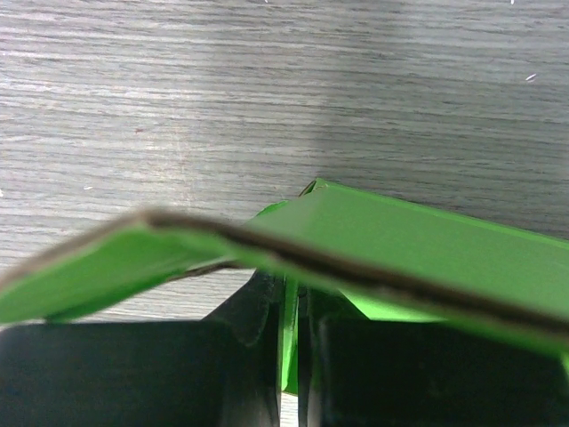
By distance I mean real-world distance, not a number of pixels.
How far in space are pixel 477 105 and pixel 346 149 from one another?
4.6 centimetres

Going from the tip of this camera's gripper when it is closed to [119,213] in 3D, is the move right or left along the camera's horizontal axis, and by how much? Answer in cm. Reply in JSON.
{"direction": "left", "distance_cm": 6.6}

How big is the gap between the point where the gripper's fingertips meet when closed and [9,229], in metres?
0.12

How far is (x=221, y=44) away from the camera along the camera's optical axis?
0.410ft

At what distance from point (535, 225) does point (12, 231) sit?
0.21 meters

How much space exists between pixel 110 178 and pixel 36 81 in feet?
0.13

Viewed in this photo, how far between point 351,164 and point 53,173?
11.2 cm

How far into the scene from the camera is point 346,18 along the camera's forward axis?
11.9cm

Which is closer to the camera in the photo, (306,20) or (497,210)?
(306,20)

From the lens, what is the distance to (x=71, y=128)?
5.49 inches

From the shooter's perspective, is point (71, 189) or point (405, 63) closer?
point (405, 63)

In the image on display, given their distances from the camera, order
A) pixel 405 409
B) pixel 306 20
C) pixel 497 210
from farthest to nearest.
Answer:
pixel 497 210
pixel 306 20
pixel 405 409

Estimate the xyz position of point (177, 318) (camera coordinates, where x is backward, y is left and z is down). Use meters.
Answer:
(-0.171, 0.047, 0.047)

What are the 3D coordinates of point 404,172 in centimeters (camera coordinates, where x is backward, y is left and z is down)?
(-13.8, -4.4, -1.5)

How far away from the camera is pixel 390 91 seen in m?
0.13

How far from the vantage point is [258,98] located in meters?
0.13

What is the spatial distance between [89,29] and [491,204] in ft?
0.50

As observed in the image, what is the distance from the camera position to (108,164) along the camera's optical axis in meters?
0.14

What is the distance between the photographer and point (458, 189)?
5.46 inches

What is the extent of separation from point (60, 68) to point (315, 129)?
89 mm

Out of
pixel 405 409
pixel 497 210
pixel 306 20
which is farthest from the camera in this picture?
pixel 497 210

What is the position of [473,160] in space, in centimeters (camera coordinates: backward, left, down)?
(-13.4, -6.7, -1.9)

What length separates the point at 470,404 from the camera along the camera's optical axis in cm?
2.9

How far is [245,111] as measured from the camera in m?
0.13

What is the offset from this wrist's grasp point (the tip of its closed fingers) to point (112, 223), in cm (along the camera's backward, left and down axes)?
(-0.3, 6.9, -1.5)

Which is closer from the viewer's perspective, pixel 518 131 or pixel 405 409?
pixel 405 409
